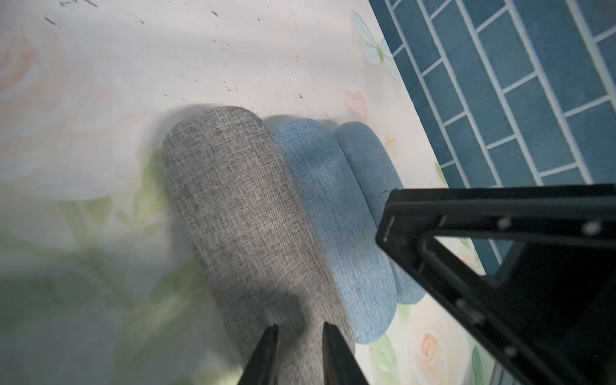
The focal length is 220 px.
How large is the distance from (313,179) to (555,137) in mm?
384

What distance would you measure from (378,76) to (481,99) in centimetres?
17.6

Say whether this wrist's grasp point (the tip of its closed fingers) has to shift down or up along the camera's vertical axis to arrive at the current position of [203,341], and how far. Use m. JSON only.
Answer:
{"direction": "down", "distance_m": 0.018}

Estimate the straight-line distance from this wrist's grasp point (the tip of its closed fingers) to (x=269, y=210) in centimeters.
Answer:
5.1

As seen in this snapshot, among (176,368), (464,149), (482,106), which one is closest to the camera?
(176,368)

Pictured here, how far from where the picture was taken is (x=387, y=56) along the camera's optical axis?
0.344m

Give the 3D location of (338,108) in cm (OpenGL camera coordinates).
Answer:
(4.2, 10.0, -23.8)

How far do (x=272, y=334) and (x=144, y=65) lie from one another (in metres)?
0.164

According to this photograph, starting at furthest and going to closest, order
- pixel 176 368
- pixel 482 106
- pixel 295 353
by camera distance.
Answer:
pixel 482 106 → pixel 176 368 → pixel 295 353

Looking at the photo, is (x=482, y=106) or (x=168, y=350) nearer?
(x=168, y=350)

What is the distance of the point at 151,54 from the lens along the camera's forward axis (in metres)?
0.139

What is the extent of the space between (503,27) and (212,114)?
0.425 meters

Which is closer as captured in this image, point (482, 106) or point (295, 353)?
point (295, 353)

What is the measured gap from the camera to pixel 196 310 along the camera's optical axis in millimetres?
119

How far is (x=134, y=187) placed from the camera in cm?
11.7

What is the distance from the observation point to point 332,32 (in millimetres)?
267

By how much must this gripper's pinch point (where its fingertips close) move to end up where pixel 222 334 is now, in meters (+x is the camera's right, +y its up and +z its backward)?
(-0.045, -0.018, -0.028)

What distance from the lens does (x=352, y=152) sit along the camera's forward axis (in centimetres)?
17.6

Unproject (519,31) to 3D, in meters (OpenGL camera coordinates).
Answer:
(0.295, 0.221, -0.292)

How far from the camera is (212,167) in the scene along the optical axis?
9.9cm

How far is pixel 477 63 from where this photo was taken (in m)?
0.331

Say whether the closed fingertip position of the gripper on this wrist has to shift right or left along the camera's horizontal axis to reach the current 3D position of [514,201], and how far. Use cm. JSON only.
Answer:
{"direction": "right", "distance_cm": 7.0}

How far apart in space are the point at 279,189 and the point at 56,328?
110 millimetres

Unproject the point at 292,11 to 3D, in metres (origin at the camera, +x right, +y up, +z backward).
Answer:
(-0.009, 0.196, -0.232)

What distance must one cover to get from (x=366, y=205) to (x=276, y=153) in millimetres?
82

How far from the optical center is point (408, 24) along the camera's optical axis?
0.378 m

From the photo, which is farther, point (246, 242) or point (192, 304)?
point (192, 304)
